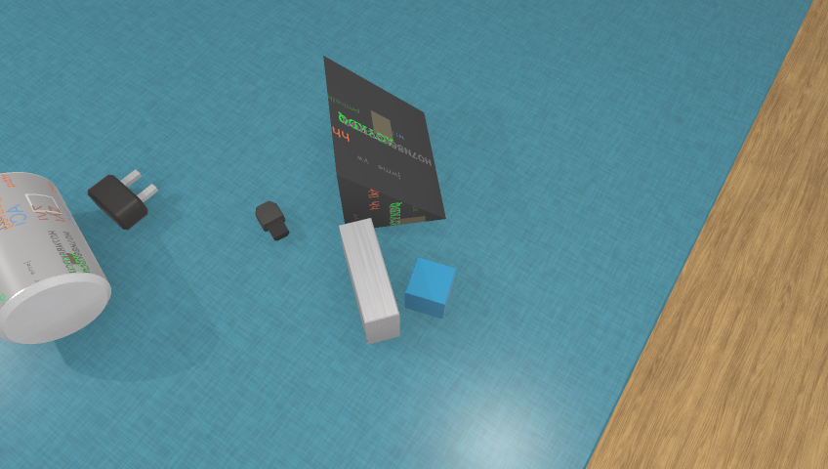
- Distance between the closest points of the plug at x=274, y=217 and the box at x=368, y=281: 4.8 centimeters
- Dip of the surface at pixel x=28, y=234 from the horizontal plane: 23°
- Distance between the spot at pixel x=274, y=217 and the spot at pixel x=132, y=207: 11.2 centimeters
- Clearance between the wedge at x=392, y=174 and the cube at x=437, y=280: 4.6 centimeters
